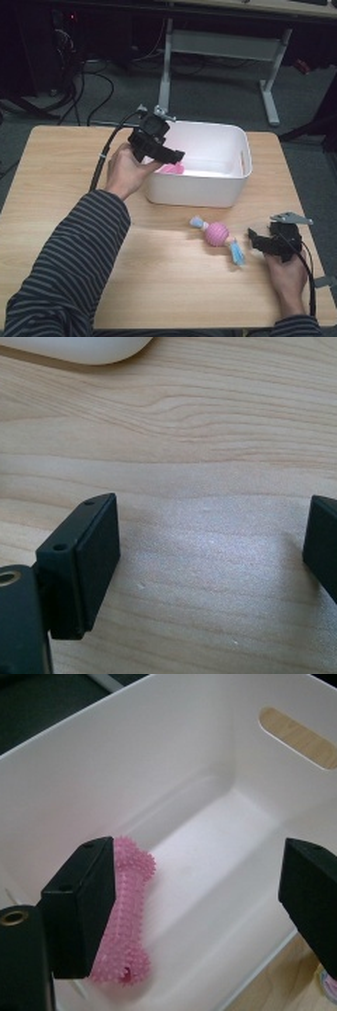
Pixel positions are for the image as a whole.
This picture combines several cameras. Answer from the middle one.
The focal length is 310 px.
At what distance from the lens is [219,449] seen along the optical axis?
4.94 inches

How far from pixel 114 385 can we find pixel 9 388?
0.05 m

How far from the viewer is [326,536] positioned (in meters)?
0.08

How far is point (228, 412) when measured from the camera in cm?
13.6

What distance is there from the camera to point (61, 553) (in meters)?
0.06

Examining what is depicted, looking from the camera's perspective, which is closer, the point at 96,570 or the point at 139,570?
the point at 96,570

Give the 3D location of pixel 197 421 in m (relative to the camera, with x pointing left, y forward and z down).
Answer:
(-0.013, 0.133, -0.037)

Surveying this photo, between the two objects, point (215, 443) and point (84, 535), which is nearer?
point (84, 535)

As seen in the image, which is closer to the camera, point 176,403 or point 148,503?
point 148,503

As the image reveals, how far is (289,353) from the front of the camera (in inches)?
6.08

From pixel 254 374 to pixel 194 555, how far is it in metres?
0.10

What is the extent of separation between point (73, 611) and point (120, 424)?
0.09 m

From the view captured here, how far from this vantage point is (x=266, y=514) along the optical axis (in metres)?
0.11

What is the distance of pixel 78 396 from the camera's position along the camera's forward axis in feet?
0.47

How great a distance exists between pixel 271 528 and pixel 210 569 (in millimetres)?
27

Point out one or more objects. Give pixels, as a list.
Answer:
- bin [73,348]

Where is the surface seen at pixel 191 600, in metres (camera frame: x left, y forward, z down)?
(-0.008, 0.097, 0.030)

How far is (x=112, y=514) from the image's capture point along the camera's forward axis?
0.09 metres
